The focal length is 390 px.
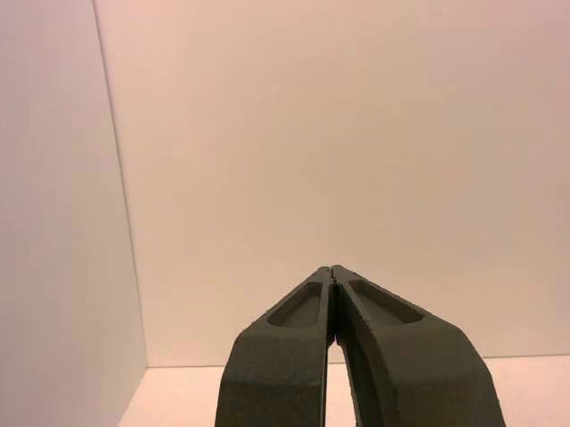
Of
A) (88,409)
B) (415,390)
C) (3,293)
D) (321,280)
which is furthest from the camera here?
(88,409)

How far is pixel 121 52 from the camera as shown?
551 millimetres

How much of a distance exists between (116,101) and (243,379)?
583 millimetres

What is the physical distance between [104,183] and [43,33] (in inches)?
7.78

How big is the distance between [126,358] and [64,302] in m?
0.185

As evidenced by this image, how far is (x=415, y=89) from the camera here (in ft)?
1.778

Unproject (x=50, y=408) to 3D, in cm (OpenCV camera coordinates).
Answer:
(-26.1, 21.9, 44.0)

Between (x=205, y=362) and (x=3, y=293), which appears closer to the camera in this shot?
(x=3, y=293)

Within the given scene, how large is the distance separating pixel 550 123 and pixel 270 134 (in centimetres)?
41.5

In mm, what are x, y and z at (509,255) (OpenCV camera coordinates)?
(365, 69, 604)

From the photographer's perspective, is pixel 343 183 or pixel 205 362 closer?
pixel 343 183

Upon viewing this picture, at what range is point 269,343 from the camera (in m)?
0.081

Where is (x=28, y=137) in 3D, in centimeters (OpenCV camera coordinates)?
(-26.9, -8.0, 41.9)

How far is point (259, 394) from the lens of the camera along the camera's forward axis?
2.75 inches

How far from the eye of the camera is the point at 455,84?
0.537 meters

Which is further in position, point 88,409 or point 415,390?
point 88,409

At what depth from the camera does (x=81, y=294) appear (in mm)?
500

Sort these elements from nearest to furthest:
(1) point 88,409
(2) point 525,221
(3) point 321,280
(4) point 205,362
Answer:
(3) point 321,280, (1) point 88,409, (2) point 525,221, (4) point 205,362

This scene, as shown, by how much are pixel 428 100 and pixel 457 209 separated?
17.4 cm

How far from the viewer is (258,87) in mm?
552

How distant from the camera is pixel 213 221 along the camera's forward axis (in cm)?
60.8

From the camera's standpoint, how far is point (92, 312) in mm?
522

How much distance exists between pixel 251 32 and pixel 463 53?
0.975 ft
